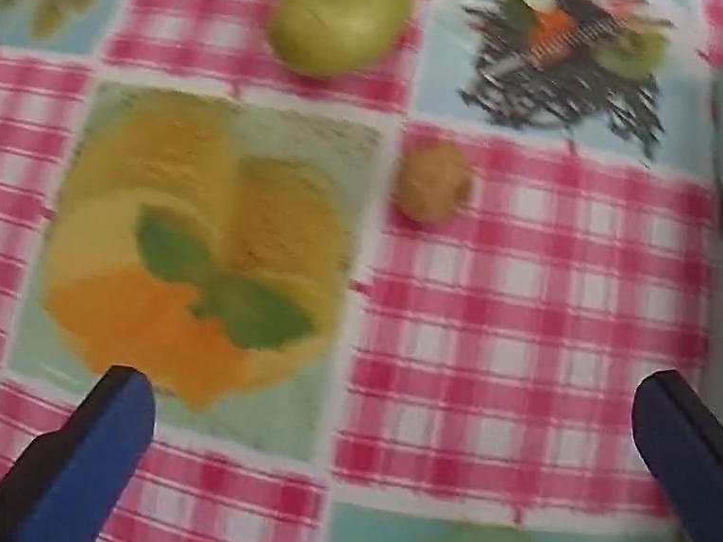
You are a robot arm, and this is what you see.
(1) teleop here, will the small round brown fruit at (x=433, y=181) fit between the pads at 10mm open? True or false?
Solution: false
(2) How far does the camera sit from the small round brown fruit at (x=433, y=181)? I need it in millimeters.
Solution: 174
